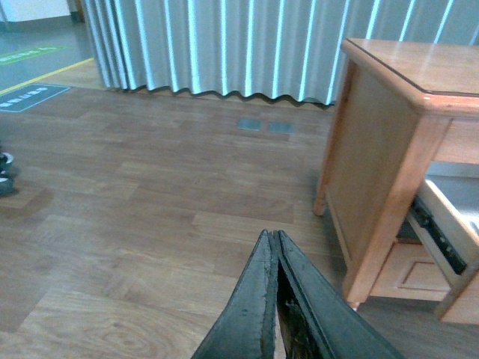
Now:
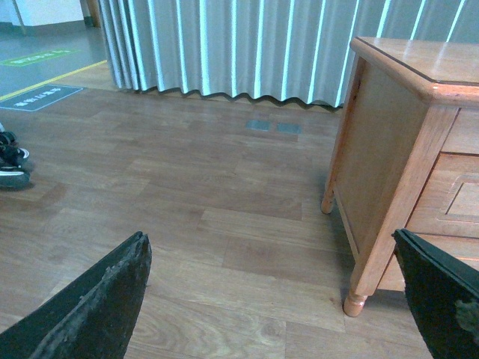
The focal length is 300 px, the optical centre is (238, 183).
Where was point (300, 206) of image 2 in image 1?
[292, 208]
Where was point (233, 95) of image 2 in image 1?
[223, 93]
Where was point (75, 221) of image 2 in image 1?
[62, 228]
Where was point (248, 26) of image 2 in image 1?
[238, 24]
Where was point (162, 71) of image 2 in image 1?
[151, 69]
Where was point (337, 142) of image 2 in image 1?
[329, 144]
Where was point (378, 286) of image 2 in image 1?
[370, 293]
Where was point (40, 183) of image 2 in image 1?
[25, 189]
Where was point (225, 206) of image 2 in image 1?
[216, 210]
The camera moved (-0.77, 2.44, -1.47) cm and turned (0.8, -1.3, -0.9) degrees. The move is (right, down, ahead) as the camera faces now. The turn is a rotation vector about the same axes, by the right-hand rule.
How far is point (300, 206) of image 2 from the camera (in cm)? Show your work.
Match in image 1: (292, 208)
Lens distortion: small
With the camera's turn undone = (292, 208) rotated by (-0.8, 1.3, 0.9) degrees = (299, 213)
Disparity in y = 213 − 206 = 7 px, too small to triangulate
Estimated depth ≈ 105.4 cm
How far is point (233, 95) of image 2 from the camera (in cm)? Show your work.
Match in image 1: (223, 93)
Lens distortion: small
With the camera's turn undone = (223, 93) rotated by (-0.8, 1.3, 0.9) degrees = (231, 97)
Disparity in x = 231 − 233 = -2 px, too small to triangulate
Estimated depth ≈ 204.5 cm
